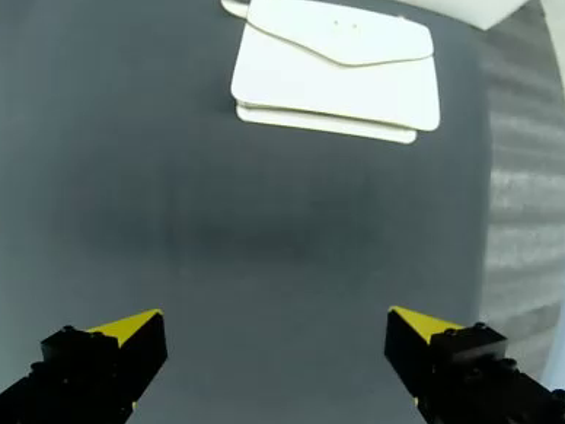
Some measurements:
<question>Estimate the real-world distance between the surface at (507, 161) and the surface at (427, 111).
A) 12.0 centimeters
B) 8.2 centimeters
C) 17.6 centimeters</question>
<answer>C)</answer>
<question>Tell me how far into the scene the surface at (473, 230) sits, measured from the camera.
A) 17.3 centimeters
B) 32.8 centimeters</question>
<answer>B)</answer>
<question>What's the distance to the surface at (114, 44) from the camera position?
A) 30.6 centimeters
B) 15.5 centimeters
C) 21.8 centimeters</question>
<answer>A)</answer>
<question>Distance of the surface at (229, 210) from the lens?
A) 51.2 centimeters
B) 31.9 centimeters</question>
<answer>B)</answer>
